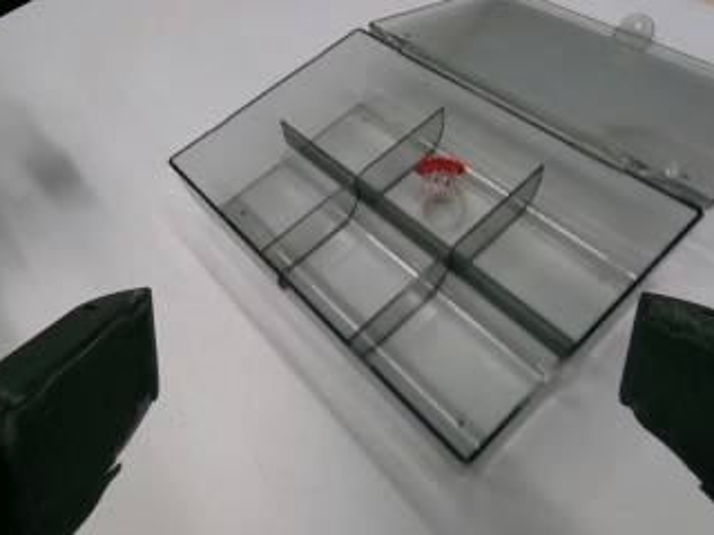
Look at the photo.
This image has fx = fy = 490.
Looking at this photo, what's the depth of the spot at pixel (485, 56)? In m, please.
approximately 0.292 metres
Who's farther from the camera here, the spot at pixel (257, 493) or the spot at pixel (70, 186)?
the spot at pixel (70, 186)
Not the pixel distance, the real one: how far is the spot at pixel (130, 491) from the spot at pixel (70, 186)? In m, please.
approximately 0.193 metres
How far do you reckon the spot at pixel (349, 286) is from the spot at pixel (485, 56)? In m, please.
approximately 0.170 metres
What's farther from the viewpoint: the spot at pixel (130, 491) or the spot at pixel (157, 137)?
the spot at pixel (157, 137)
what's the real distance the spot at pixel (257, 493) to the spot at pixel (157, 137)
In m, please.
approximately 0.225 metres
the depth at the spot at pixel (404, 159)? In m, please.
approximately 0.247 metres
